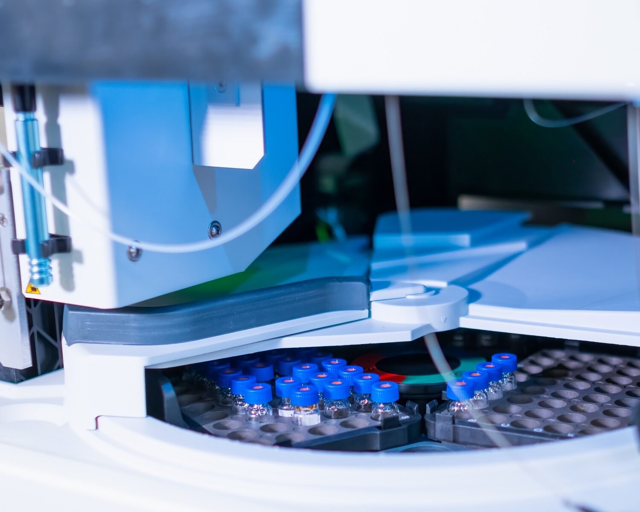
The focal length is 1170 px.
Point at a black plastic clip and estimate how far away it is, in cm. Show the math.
Location: (45, 245)
Endpoints: (11, 247), (70, 244)
Apparent size = √((70 − 11)² + (247 − 244)²) = 59 px
Real size ≈ 2.4 cm
Distance = focal length × real size / apparent size = 1170 × 2.4 / 59 = 47.6 cm
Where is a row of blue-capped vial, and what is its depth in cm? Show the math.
Location: (482, 383)
Endpoints: (447, 405), (517, 362)
Apparent size = √((517 − 447)² + (405 − 362)²) = 82 px
Real size ≈ 3.6 cm
Distance = focal length × real size / apparent size = 1170 × 3.6 / 82 = 51.4 cm
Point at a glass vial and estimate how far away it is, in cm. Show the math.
Location: (305, 405)
Endpoints: (304, 384), (306, 426)
Apparent size = √((306 − 304)² + (426 − 384)²) = 42 px
Real size ≈ 1.8 cm
Distance = focal length × real size / apparent size = 1170 × 1.8 / 42 = 50.1 cm
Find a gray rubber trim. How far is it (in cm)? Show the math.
Location: (213, 313)
Endpoints: (65, 333), (367, 292)
Apparent size = √((367 − 65)² + (333 − 292)²) = 305 px
Real size ≈ 13.0 cm
Distance = focal length × real size / apparent size = 1170 × 13.0 / 305 = 49.9 cm
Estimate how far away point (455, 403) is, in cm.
49.3
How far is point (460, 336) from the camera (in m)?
0.581
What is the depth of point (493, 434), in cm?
46.7
